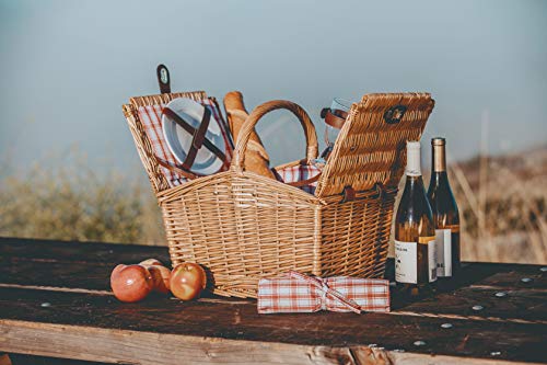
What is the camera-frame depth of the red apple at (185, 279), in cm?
242.8
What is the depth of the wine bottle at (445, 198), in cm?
255.1
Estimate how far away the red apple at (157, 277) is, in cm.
249.0
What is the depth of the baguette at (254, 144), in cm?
265.6
